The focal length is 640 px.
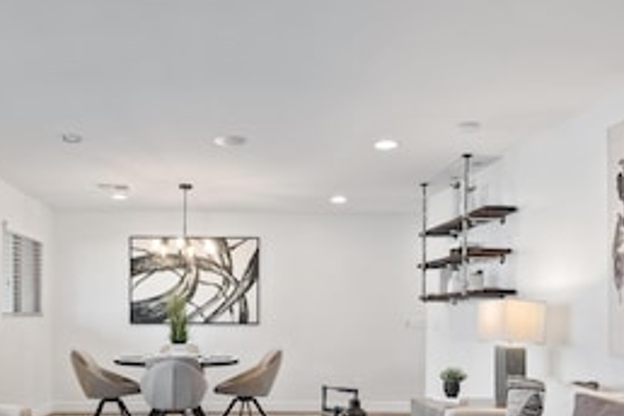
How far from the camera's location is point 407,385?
735cm

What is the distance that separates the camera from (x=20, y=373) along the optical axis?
5626 millimetres

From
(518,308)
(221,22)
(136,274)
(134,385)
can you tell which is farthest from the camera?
(136,274)

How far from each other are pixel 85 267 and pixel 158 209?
1.08 metres

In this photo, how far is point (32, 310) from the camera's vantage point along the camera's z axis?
6239 mm

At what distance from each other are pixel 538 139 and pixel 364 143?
1.13 metres

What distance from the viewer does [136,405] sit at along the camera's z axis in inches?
267

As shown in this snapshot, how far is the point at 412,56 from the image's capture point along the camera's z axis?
10.4 ft

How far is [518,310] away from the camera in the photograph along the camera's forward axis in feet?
13.1

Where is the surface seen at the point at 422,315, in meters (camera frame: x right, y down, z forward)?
(1.24, 1.29, 7.45)

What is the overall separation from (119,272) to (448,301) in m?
3.69

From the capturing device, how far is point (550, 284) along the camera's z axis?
13.7ft

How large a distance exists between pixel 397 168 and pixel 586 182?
5.38ft

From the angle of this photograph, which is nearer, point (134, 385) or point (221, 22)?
point (221, 22)

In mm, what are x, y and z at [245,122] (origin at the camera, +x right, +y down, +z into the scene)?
(-434, -492, 4034)

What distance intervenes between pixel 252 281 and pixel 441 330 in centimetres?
233

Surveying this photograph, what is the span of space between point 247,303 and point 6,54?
4606 millimetres

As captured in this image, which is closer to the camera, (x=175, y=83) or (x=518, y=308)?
(x=175, y=83)

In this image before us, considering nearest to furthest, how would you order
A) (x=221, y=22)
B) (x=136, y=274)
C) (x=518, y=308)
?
(x=221, y=22) < (x=518, y=308) < (x=136, y=274)

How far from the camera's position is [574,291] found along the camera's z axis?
3.91m

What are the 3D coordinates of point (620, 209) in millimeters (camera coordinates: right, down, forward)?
(1563, 50, 3553)

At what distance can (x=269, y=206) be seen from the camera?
7017mm

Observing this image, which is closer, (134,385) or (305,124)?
(305,124)
